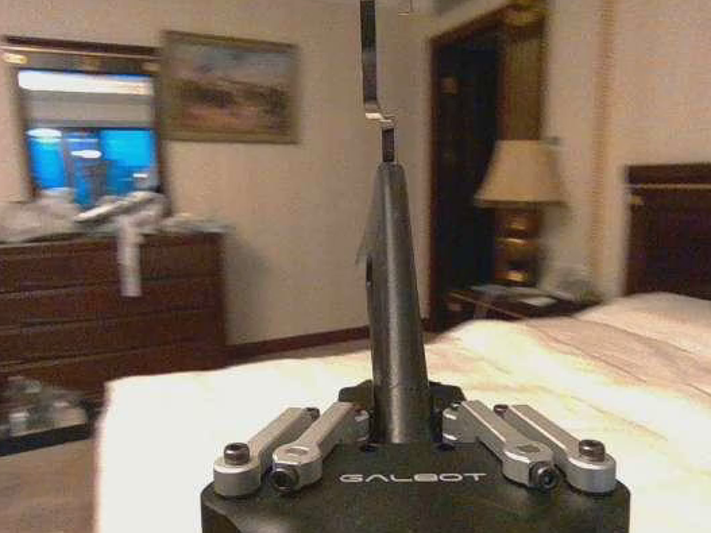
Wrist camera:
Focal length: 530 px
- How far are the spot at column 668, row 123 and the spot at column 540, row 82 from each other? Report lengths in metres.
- 0.80 m
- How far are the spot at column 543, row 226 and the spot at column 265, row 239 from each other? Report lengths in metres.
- 1.75 m
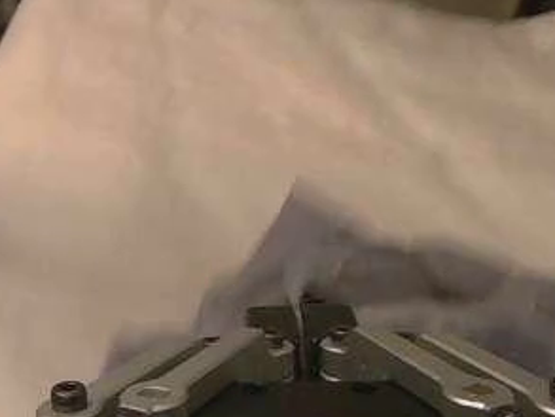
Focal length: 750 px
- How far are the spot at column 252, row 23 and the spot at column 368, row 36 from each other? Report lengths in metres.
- 0.23 m
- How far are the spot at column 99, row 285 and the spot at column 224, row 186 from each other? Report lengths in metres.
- 0.19 m
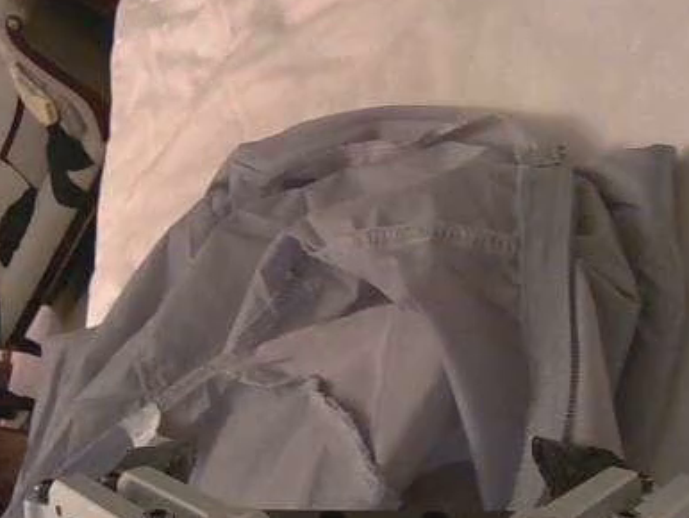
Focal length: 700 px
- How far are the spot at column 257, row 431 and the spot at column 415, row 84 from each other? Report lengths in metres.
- 0.25 m
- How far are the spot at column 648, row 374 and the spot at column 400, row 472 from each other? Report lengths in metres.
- 0.10 m
